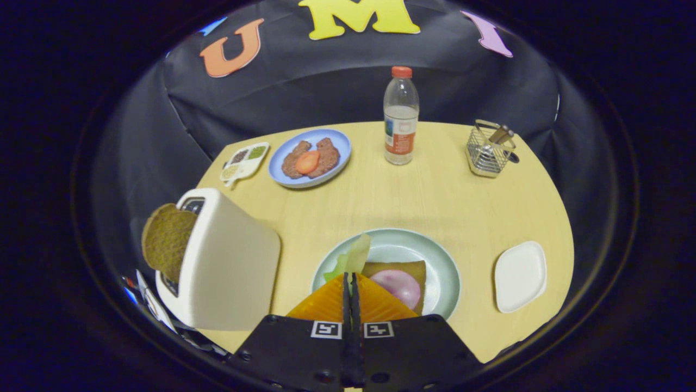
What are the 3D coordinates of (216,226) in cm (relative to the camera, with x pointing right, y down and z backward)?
(-14.9, 3.4, -14.6)

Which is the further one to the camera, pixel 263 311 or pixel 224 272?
pixel 263 311

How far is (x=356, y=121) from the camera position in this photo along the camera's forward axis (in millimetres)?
611

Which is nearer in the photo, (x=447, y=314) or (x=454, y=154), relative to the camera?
(x=447, y=314)

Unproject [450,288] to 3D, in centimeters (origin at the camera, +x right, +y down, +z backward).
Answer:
(13.9, 14.5, -19.0)

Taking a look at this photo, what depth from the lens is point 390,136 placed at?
1.025 ft

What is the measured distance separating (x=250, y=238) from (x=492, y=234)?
394 mm

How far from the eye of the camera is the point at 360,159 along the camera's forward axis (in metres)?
0.406

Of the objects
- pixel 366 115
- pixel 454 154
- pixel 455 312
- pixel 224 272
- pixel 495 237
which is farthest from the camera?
pixel 366 115

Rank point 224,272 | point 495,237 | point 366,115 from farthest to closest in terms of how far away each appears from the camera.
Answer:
1. point 366,115
2. point 495,237
3. point 224,272

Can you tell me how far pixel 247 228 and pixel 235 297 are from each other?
11.0 centimetres

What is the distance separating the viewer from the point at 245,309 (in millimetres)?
152

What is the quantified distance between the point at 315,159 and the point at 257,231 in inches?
8.94

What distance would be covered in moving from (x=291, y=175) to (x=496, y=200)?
18.03 inches

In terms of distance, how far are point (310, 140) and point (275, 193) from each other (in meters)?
0.197

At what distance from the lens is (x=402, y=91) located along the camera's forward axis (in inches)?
8.69

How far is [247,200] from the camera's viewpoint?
374 millimetres

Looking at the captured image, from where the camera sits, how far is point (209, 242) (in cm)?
13.1

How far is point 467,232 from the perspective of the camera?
0.830 feet

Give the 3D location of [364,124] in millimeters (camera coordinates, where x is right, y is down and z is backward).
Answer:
(35, -267, -503)

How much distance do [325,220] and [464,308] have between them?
0.301 m

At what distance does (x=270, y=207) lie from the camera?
0.352 m

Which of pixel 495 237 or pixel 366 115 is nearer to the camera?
pixel 495 237
